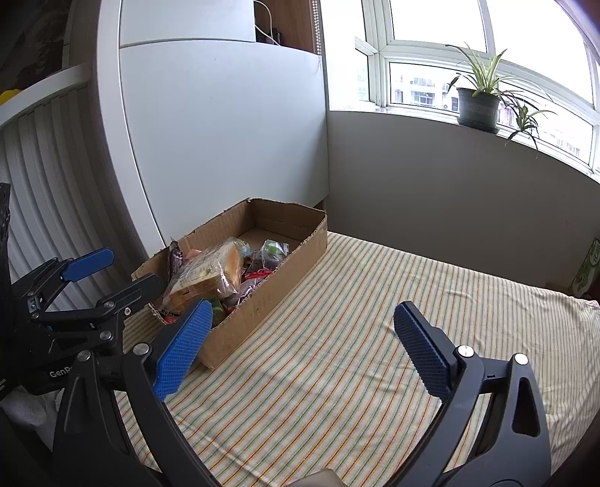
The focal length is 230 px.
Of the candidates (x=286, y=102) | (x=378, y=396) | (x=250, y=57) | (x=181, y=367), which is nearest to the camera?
(x=181, y=367)

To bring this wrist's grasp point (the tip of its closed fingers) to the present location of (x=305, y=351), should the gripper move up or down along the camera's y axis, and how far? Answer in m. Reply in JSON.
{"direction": "down", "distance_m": 0.085}

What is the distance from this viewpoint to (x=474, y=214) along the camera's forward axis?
0.58m

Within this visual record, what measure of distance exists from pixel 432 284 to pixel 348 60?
0.87 meters

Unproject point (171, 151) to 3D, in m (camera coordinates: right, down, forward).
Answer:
(-0.215, -0.142, 0.321)

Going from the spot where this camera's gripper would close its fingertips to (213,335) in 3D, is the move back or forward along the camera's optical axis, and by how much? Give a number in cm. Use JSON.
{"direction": "forward", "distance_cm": 5.2}

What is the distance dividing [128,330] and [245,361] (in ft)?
0.60

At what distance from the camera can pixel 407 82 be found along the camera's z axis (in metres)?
1.05

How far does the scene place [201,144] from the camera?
369mm

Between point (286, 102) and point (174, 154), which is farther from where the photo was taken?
point (286, 102)

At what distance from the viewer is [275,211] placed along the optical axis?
15.55 inches

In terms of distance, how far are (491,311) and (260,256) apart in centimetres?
32.8

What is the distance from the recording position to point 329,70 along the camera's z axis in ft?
2.02

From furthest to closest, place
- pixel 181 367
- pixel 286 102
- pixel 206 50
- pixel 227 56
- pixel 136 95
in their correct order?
1. pixel 286 102
2. pixel 227 56
3. pixel 206 50
4. pixel 136 95
5. pixel 181 367

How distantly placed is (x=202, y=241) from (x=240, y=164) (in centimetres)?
20.4

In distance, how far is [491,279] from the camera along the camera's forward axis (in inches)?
10.38

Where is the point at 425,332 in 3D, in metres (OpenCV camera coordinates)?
(0.050, 0.038, 0.077)

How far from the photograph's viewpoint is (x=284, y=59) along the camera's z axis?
463 millimetres

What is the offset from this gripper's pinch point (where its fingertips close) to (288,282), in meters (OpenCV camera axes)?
(-0.017, 0.020, 0.151)

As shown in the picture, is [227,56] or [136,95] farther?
[227,56]

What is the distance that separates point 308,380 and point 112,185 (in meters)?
0.39

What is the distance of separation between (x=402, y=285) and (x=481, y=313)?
0.406 ft

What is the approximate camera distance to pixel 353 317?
25.5 centimetres

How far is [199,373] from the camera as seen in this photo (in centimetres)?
19.8

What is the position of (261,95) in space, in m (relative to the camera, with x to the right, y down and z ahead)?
(-0.089, -0.321, 0.450)

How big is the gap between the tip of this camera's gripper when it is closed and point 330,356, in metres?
0.13

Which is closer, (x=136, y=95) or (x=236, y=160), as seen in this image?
(x=136, y=95)
